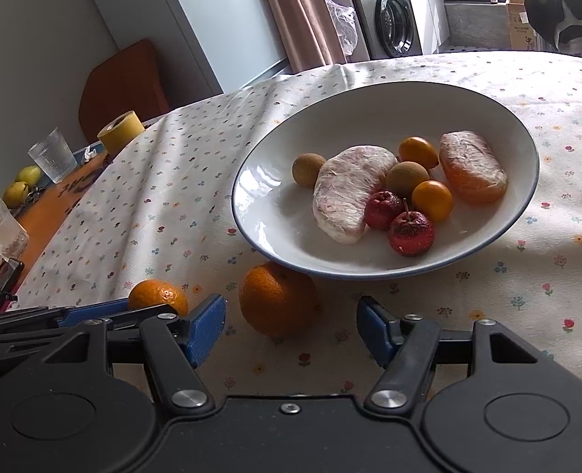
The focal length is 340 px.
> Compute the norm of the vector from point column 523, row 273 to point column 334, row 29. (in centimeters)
127.5 cm
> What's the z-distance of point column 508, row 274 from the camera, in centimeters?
Close to 15.9 cm.
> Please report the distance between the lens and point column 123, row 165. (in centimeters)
I'd say 45.7 cm.
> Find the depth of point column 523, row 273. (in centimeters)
15.6 cm, roughly.
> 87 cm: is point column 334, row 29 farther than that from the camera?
Yes.
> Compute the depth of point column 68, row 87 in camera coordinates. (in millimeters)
The camera is 1037 mm from point column 68, row 87.
